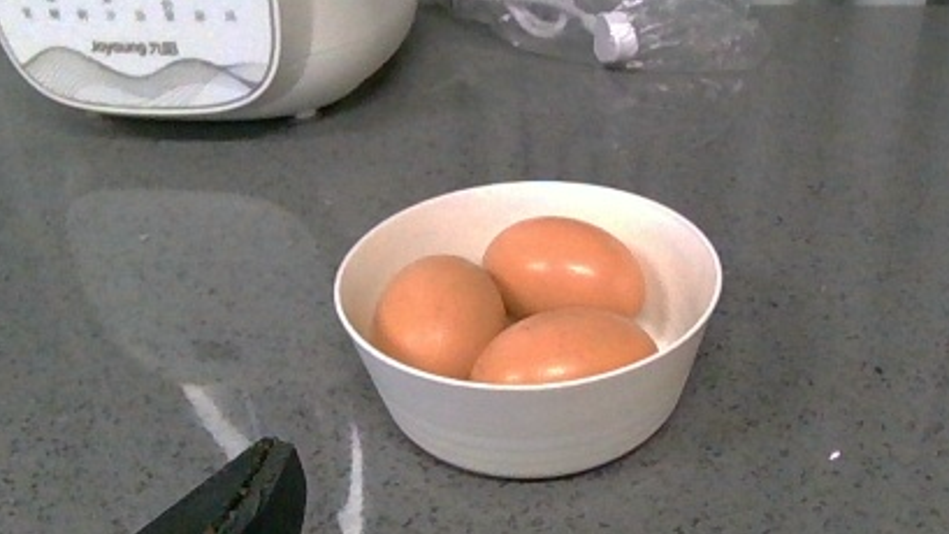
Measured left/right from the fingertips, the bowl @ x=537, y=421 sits 2.2 centimeters to the left.
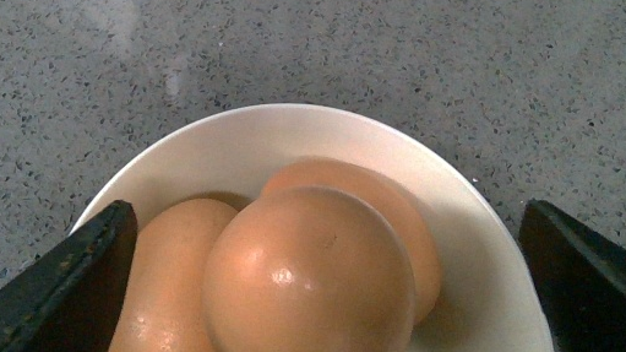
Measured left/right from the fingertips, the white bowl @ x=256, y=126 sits 1.5 centimeters to the left.
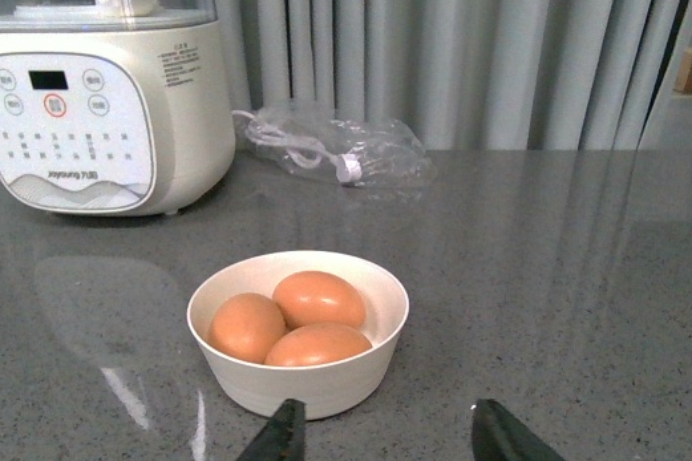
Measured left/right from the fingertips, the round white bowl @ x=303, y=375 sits 2.3 centimeters to the left.
